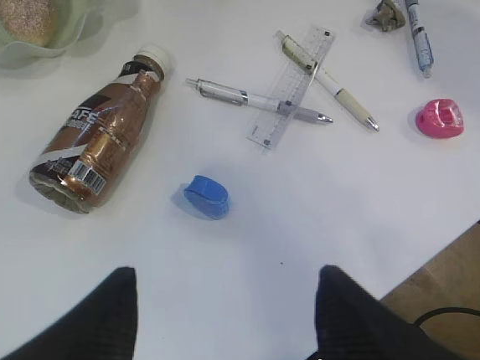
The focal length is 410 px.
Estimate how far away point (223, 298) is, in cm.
33.7
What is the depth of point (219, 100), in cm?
40.9
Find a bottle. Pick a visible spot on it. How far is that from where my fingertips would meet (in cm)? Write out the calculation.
Where the fingertips would meet: at (227, 295), depth ≈ 12.0 cm
Bottle: at (76, 171), depth ≈ 30.8 cm
Ahead = object depth - fingertip depth = 30.8 - 12.0 = 18.8 cm
Right of the fingertips ≈ -10.9 cm
Down from the fingertips ≈ -4.4 cm
Distance = √(ahead² + right² + down²) = √(18.8² + (-10.9)² + (-4.4)²) = 22.2 cm
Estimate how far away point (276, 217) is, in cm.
36.7
